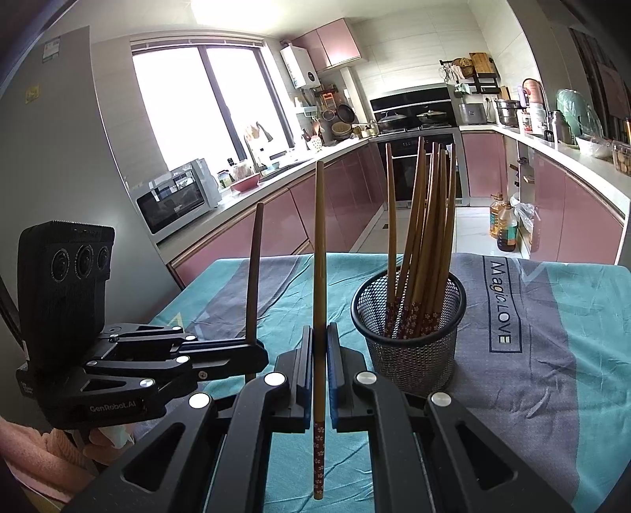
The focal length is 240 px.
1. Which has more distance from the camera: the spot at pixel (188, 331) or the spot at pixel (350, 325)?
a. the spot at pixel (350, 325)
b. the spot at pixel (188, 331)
b
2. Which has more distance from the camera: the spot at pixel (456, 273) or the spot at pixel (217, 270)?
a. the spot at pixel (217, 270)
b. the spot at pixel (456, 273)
a
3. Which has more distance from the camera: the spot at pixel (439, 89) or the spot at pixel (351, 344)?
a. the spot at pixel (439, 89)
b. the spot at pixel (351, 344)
a
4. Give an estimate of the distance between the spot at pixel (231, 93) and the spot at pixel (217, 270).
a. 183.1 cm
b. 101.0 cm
a
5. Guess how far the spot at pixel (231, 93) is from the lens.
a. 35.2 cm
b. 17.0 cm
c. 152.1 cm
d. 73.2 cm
c
